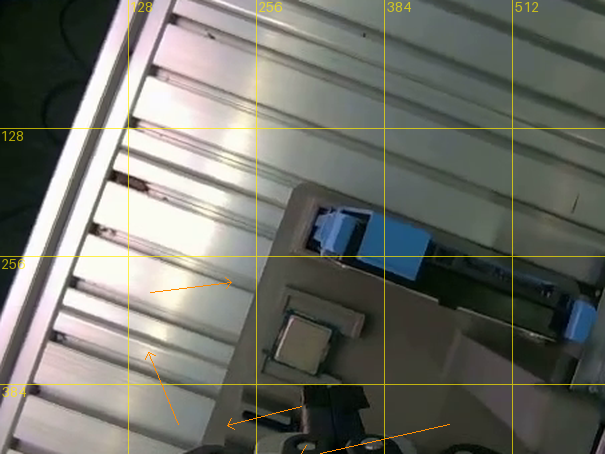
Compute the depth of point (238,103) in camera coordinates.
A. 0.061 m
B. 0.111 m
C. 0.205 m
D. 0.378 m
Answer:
D
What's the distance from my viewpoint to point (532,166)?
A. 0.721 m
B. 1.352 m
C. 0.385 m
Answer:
C
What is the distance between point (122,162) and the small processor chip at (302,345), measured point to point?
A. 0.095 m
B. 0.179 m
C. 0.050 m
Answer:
B
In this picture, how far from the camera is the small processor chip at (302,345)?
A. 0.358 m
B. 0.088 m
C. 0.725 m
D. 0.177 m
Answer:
A
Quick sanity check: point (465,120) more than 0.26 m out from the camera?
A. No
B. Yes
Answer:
B
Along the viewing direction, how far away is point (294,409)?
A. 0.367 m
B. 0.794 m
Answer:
A
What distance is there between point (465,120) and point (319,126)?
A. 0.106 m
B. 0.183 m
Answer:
A
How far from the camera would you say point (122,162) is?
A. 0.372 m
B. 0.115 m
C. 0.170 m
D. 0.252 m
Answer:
A
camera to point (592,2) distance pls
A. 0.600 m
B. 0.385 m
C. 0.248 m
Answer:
B
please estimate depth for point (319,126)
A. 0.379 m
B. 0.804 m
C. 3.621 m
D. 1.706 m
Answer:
A
